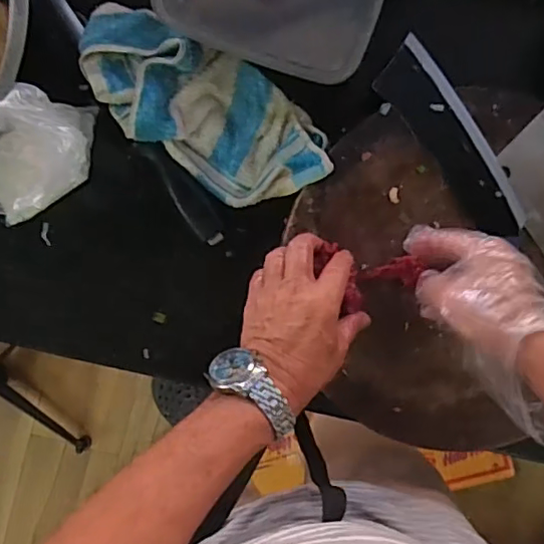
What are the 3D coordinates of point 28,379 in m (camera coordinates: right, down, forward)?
(-0.505, 0.224, 1.192)

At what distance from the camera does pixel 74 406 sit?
3.985ft

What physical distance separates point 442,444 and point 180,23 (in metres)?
0.451

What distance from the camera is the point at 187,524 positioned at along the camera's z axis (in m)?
0.359

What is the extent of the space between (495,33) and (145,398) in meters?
0.945

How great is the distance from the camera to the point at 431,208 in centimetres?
53.7

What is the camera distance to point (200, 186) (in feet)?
1.776

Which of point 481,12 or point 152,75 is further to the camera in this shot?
point 481,12

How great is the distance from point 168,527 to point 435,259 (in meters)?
0.304

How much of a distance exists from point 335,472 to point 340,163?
337 millimetres

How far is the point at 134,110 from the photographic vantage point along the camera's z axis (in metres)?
0.511

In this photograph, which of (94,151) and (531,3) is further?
(531,3)

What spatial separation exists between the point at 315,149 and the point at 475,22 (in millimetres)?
275

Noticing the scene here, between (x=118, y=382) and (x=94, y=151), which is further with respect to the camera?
(x=118, y=382)

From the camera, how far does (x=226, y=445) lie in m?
0.387

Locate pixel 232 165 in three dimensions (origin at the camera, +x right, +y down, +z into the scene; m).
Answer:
(-0.037, -0.100, 0.543)

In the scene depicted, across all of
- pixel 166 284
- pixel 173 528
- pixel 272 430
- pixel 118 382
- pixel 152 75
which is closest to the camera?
pixel 173 528

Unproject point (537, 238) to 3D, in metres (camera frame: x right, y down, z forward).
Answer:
(0.245, -0.031, 0.534)

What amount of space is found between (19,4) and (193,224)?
0.220 metres

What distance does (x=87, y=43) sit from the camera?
0.508 m

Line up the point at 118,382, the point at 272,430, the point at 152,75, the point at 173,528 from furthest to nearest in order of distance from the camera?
the point at 118,382
the point at 152,75
the point at 272,430
the point at 173,528

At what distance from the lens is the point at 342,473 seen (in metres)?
0.629

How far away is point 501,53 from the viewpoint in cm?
64.4
